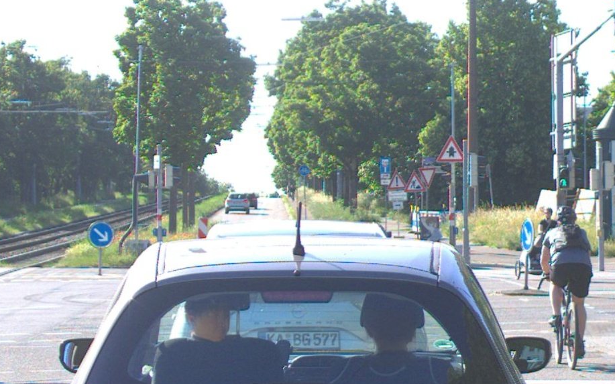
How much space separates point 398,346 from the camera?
273 inches

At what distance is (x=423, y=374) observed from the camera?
27.1 feet

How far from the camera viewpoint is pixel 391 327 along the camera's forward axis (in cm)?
837

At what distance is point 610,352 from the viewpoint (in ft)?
90.5

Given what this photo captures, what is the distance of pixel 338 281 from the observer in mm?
7120
